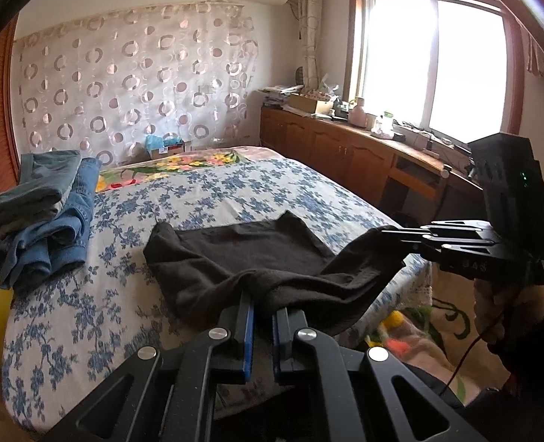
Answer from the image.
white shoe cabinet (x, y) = not in the image
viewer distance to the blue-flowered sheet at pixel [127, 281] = 9 inches
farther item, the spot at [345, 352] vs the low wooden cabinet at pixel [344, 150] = the low wooden cabinet at pixel [344, 150]
